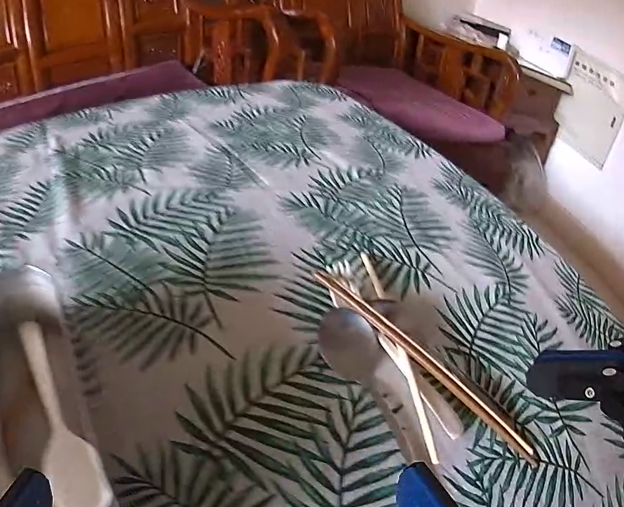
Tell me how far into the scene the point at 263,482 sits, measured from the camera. Looks like 20.5 cm.
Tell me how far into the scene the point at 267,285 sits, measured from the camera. Looks like 32.5 cm.
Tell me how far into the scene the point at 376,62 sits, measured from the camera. Looks like 152.1 cm.
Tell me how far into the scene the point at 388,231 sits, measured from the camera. Looks like 41.7 cm.
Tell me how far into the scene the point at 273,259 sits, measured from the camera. Looks like 35.0 cm.
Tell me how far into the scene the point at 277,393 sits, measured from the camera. Looks like 25.3 cm.
